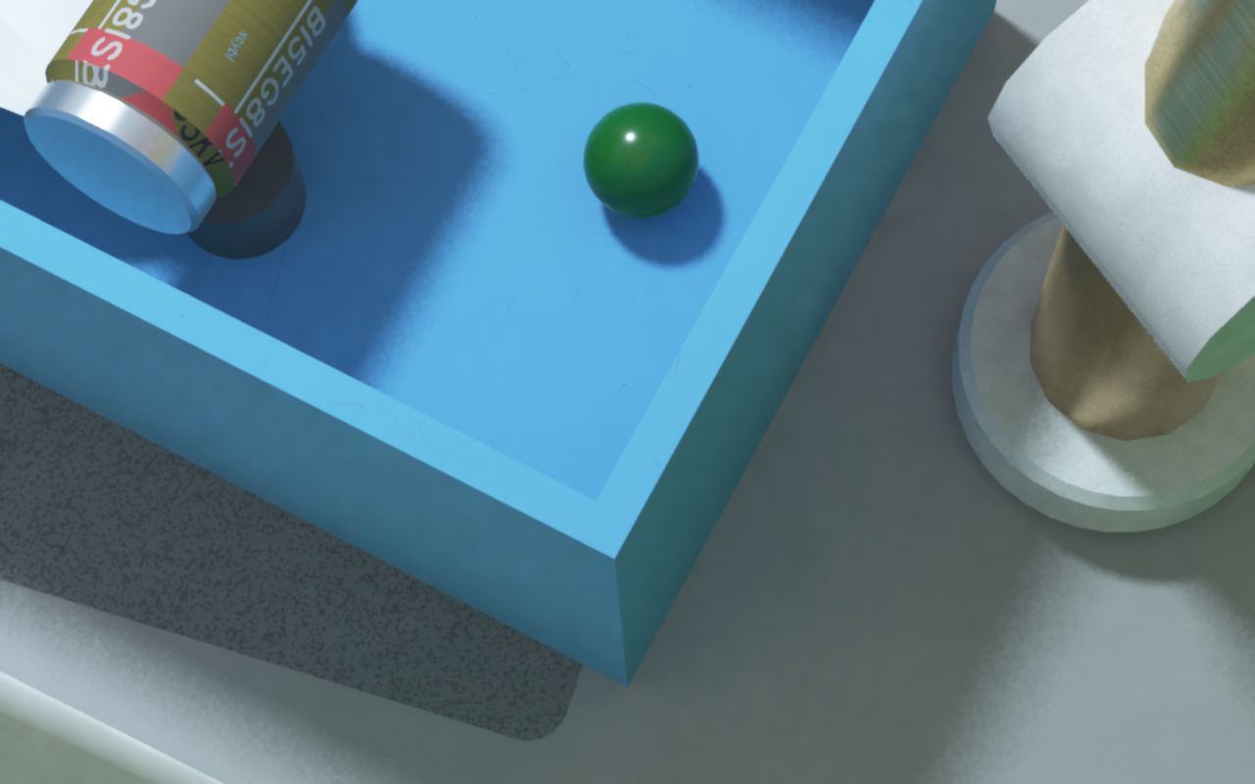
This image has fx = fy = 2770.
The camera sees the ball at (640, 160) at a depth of 1.002 m.
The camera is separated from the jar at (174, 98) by 0.914 m.
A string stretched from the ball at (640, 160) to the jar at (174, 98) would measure 0.178 m.
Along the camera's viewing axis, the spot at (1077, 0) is 1.067 m out.
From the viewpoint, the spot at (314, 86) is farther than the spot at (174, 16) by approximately 0.139 m.
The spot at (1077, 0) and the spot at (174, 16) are 0.356 m apart.
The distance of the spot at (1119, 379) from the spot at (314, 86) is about 0.335 m.
